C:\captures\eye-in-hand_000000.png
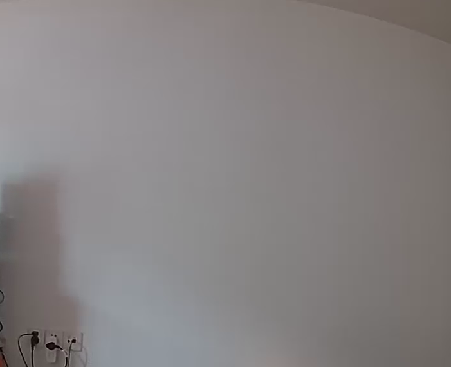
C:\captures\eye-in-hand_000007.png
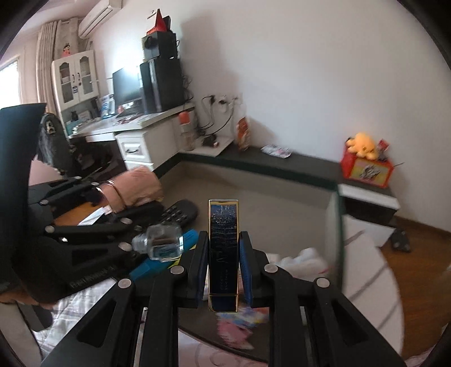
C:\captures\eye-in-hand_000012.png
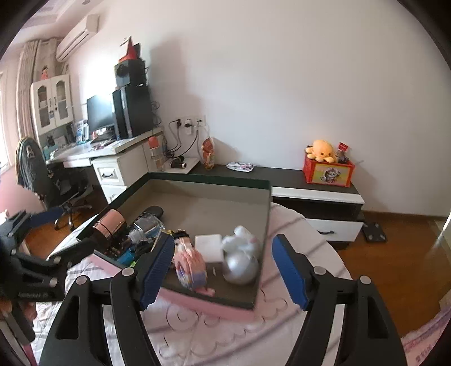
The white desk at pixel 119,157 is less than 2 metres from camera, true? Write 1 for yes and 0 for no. 1
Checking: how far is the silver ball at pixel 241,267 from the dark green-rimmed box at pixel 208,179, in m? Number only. 0.20
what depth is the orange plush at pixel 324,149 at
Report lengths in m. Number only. 0.89
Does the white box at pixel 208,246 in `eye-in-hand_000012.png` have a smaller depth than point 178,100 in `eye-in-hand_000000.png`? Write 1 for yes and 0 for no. 1
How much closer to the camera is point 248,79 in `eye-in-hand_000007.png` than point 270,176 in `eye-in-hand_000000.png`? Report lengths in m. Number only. 0.84
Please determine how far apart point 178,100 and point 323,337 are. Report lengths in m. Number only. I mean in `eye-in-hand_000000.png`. 1.24
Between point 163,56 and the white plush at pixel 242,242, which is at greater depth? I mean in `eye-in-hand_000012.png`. point 163,56
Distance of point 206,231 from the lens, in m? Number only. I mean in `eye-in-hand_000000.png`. 1.66
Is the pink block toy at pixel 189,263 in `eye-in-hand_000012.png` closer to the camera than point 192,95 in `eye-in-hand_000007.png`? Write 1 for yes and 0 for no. 1
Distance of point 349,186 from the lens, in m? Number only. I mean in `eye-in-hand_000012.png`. 0.94
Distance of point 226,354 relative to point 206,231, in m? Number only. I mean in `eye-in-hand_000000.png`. 0.52
